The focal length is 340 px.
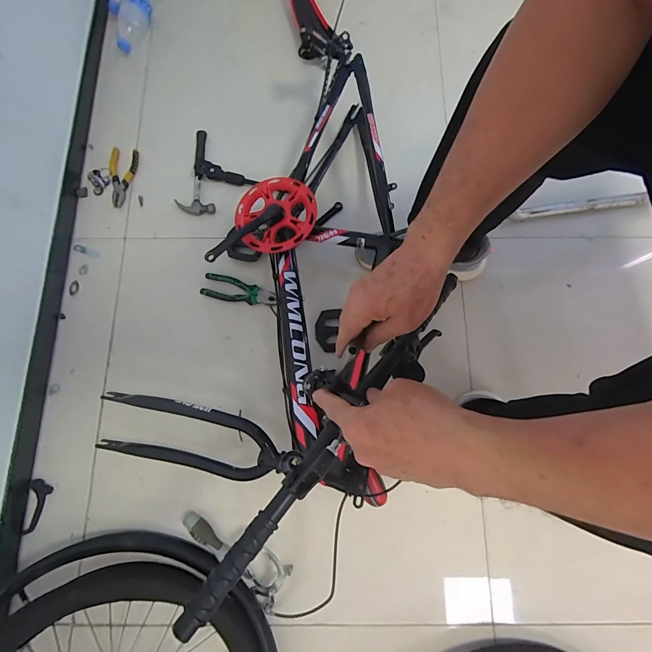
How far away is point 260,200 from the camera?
70.5 cm

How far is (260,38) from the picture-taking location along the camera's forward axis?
1.03 m

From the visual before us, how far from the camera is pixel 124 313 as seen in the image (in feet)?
2.53

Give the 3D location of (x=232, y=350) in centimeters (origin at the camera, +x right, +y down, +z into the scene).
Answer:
(-21.1, 5.5, 76.6)

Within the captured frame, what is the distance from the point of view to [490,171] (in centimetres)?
29.1

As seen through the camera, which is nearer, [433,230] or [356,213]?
[433,230]

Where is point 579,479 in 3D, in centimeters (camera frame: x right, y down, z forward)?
(15.0, 9.1, 20.2)

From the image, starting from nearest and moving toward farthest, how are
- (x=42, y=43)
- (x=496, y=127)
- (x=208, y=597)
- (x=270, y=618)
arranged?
1. (x=496, y=127)
2. (x=208, y=597)
3. (x=270, y=618)
4. (x=42, y=43)

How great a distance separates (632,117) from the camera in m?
0.37

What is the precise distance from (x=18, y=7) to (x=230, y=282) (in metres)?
1.12

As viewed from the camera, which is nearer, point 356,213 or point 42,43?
point 356,213

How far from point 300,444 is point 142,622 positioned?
44.5cm

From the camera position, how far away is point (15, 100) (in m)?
1.23

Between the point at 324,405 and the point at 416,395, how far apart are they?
106mm

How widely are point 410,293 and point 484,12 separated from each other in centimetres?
118.5

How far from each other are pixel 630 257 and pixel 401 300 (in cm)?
83.0

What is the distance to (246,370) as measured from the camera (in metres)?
0.77

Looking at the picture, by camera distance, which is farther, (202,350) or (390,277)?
(202,350)

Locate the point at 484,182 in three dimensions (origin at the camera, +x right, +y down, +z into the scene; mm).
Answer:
(137, -124, 295)

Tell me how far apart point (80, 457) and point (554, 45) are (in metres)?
0.92

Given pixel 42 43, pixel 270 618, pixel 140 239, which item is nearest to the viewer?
pixel 270 618

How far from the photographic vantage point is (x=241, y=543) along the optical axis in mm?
363

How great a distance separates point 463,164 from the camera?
29.4cm
